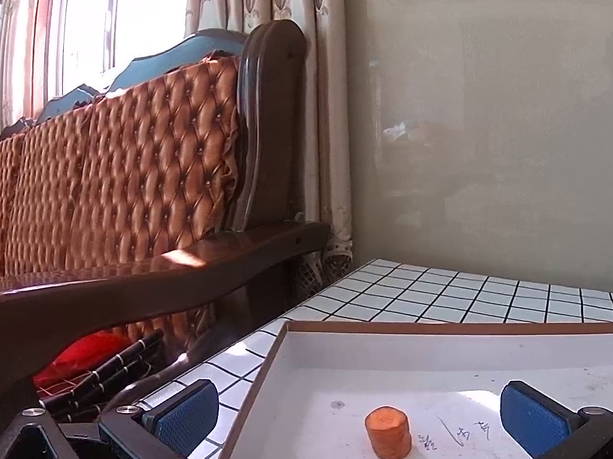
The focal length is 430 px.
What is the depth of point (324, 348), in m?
0.366
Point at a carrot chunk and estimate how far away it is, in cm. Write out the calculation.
Pixel: (389, 432)
Endpoints: (369, 440), (409, 427)
Apparent size = √((409 - 369)² + (440 - 427)²) = 42 px
True size ≈ 2.7 cm
Distance from the camera = focal length × true size / apparent size = 430 × 2.7 / 42 = 27.6 cm
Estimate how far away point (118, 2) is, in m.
1.051
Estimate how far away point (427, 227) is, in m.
0.699
